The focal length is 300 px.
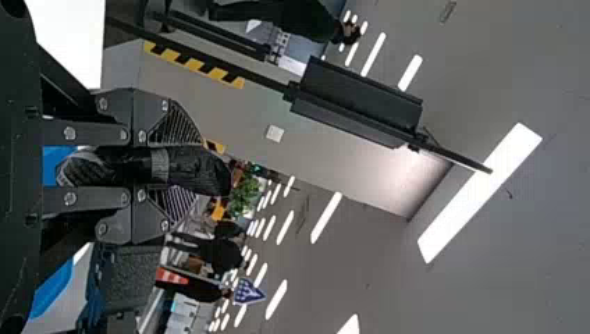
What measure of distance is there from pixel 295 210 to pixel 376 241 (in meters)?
3.861

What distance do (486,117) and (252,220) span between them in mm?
8672

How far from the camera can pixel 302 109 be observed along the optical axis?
5.503 feet

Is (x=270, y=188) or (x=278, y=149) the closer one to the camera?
(x=278, y=149)

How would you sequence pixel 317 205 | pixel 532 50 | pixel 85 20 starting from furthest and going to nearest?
pixel 317 205 → pixel 532 50 → pixel 85 20

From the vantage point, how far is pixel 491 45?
102.77 inches

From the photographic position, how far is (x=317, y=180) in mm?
2672

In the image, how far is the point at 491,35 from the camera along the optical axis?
2655mm

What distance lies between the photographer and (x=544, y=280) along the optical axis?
155.8 centimetres

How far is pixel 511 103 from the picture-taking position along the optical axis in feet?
7.134

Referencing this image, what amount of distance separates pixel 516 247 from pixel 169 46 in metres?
2.233

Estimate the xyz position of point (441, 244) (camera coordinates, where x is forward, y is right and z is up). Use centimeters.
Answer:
(236.3, 115.2, -62.4)

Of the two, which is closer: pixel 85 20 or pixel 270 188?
pixel 85 20

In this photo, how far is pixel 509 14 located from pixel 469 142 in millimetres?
1153

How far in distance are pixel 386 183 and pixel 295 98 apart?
4.743ft

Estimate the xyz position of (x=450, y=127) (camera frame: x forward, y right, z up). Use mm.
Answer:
(2786, 1435, 353)

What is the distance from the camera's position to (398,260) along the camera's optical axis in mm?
2854

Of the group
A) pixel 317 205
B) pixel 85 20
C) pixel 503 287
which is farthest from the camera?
pixel 317 205

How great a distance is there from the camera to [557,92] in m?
1.860

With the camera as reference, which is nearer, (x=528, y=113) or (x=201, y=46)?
(x=528, y=113)

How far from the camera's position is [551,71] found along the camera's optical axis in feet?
6.391

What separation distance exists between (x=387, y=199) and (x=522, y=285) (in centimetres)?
122.5

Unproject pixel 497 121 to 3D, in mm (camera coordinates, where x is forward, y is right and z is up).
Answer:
(2252, 1520, 329)
